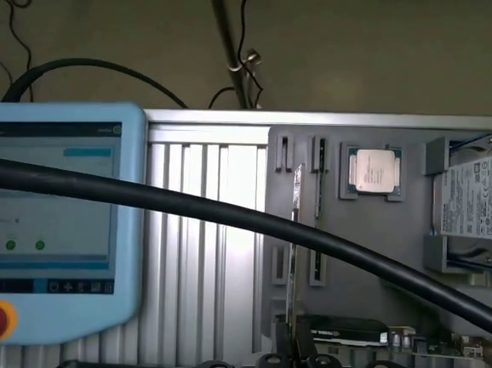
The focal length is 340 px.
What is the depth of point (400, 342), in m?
0.261
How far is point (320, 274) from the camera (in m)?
0.316
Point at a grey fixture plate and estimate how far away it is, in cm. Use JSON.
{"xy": [368, 228], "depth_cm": 33.7}
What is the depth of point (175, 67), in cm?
124.4
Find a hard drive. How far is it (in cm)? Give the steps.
Position in the image: (478, 204)
Endpoints: (485, 134), (485, 268)
Size in pixels = 268 - 134 = 134 px
True size: about 10.4 cm
Distance = focal length * true size / size in pixels = 340 * 10.4 / 134 = 26.4 cm
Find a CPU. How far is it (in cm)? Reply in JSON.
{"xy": [374, 170], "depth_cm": 32.7}
